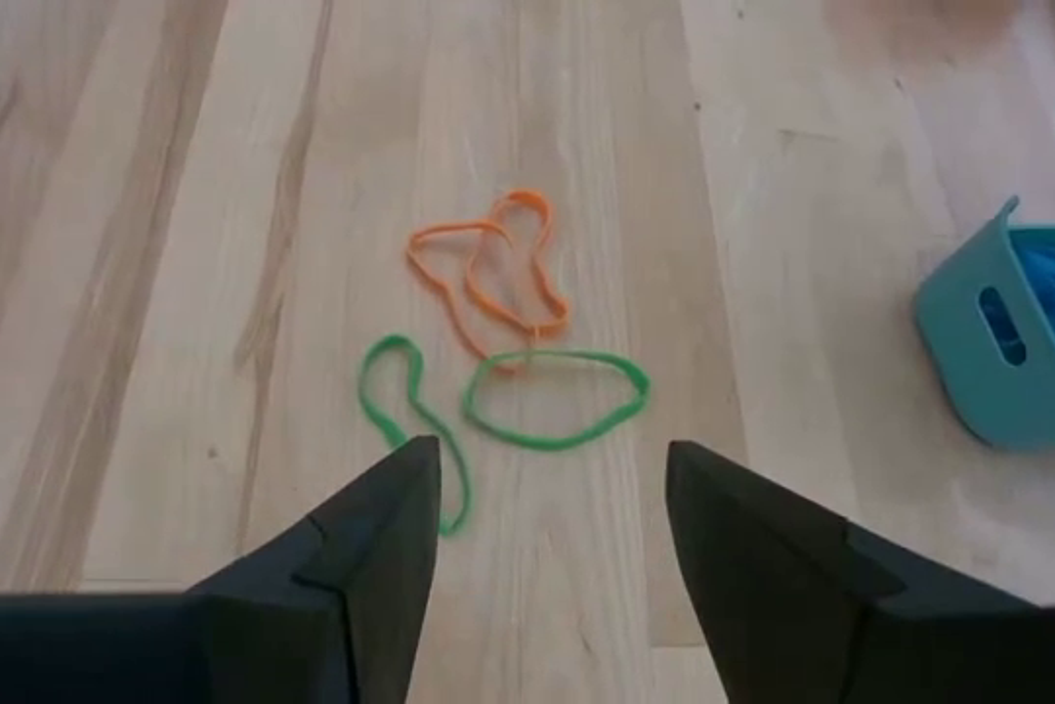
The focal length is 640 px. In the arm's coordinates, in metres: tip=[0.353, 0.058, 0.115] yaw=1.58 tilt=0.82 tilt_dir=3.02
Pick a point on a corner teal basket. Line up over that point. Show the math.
Corner teal basket: at (1022, 397)
Spot straight below the gripper: (479, 558)
Error right in the image: about 0.210 m
Error up in the image: about 0.060 m
Image right, in the arm's axes = (cos(yaw), sin(yaw)) = (cos(1.58), sin(1.58)) = (-0.009, 1.000)
Image up, in the arm's axes = (-sin(yaw), cos(yaw)) = (-1.000, -0.009)
Move = error right * image right + error up * image up = 0.210 * (-0.009, 1.000) + 0.060 * (-1.000, -0.009) = (-0.062, 0.209) m
Target = tip + move = (0.353, 0.058) + (-0.062, 0.209) = (0.291, 0.267) m
Distance to move = sqrt((-0.062)^2 + 0.209^2) = 0.218 m
Already lined up (within 0.02 m)? 0.218 >= 0.02, so no
